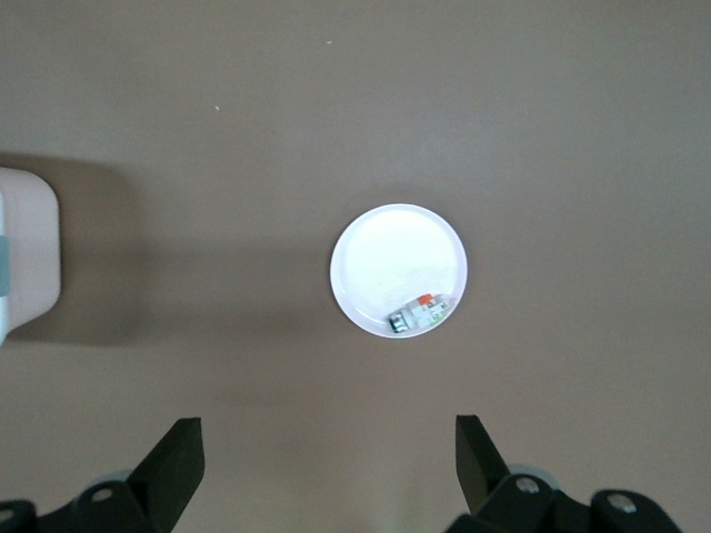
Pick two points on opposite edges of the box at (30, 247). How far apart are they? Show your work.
Real span ≈ 18.3 cm
Opposite edges: (30, 173), (30, 320)
Apparent span = 320 - 173 = 147 px
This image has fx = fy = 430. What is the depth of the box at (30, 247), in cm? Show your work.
Depth = focal length * real span / apparent span = 430 * 18.3 / 147 = 53.5 cm
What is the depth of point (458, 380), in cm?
62.8
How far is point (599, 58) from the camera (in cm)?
55.3
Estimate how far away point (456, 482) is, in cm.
65.6
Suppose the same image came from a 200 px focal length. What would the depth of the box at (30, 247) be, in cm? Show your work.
Depth = focal length * real span / apparent span = 200 * 18.3 / 147 = 24.9 cm
